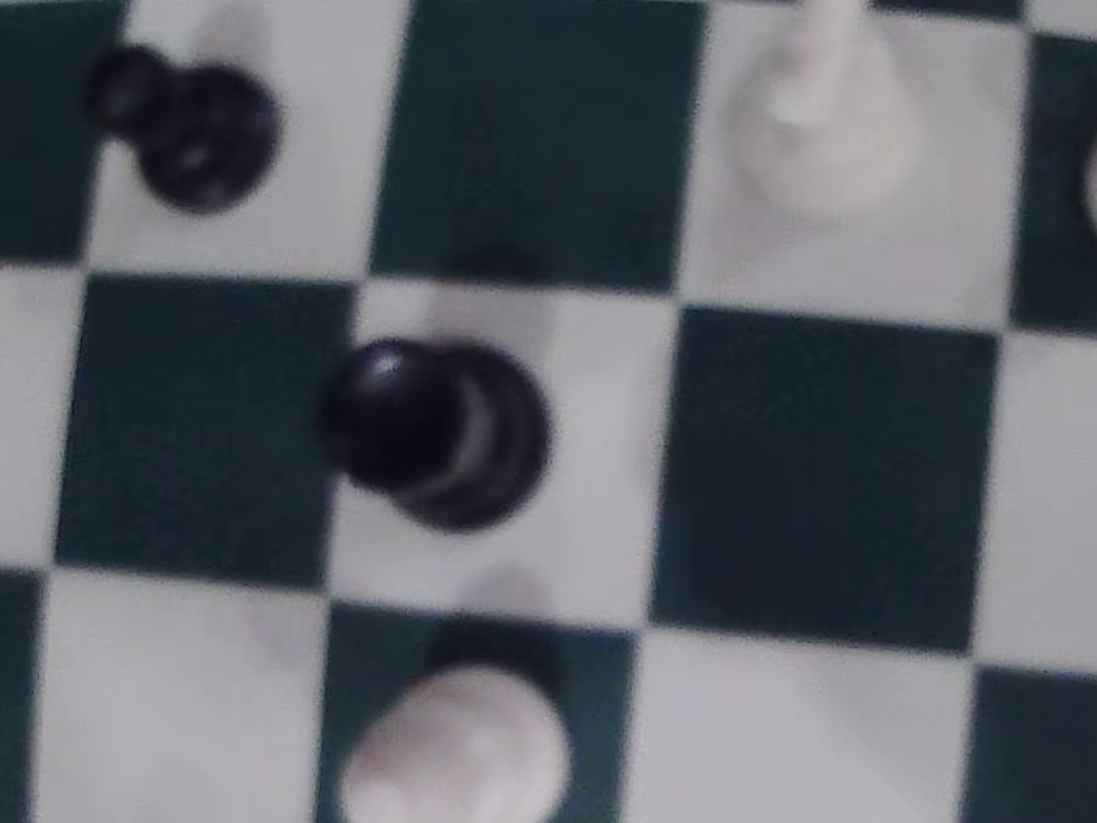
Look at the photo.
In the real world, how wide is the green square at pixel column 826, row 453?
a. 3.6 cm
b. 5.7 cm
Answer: a
